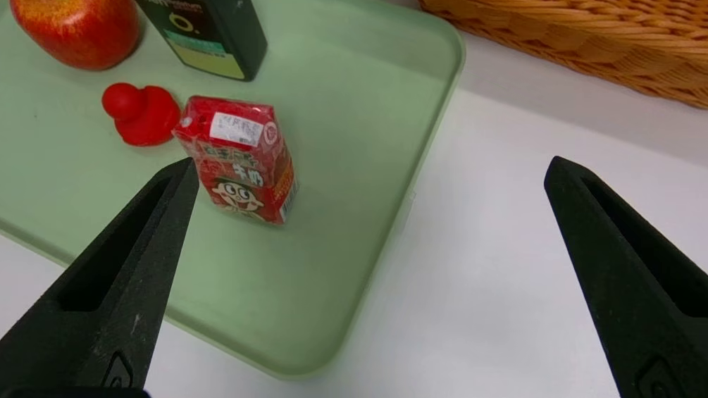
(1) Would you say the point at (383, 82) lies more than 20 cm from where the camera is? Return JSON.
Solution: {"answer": true}
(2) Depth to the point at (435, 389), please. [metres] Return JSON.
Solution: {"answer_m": 0.271}
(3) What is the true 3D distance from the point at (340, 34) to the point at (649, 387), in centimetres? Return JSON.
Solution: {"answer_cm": 31.3}
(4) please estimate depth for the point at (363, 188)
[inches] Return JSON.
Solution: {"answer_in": 12.1}
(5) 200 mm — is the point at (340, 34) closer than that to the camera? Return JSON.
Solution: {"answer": false}
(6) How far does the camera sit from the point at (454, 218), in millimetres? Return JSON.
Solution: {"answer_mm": 301}
